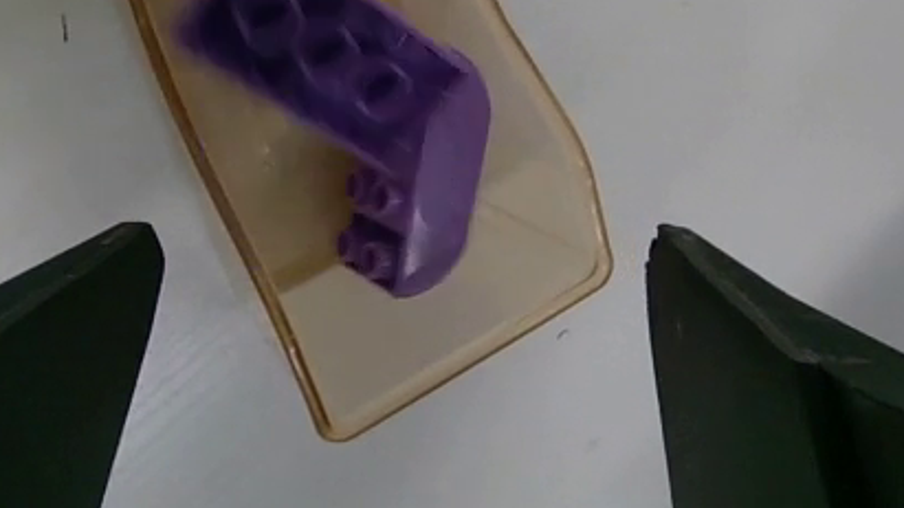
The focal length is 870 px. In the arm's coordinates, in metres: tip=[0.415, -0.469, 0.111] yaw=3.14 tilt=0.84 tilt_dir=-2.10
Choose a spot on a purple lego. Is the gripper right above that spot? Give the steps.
Purple lego: pixel (280, 20)
Spot straight below the gripper: (233, 161)
Error right in the image: about 0.001 m
Error up in the image: about 0.037 m
Image right, in the arm's axes = (cos(yaw), sin(yaw)) = (cos(3.14), sin(3.14)) = (-1.000, 0.002)
Image up, in the arm's axes = (-sin(yaw), cos(yaw)) = (-0.002, -1.000)
Move = error right * image right + error up * image up = 0.001 * (-1.000, 0.002) + 0.037 * (-0.002, -1.000) = (-0.001, -0.037) m
Goal = tip + move = (0.415, -0.469) + (-0.001, -0.037) = (0.414, -0.506) m
Length of the move = sqrt((-0.001)^2 + (-0.037)^2) = 0.037 m
Lined up (within 0.02 m)? 0.037 >= 0.02, so no
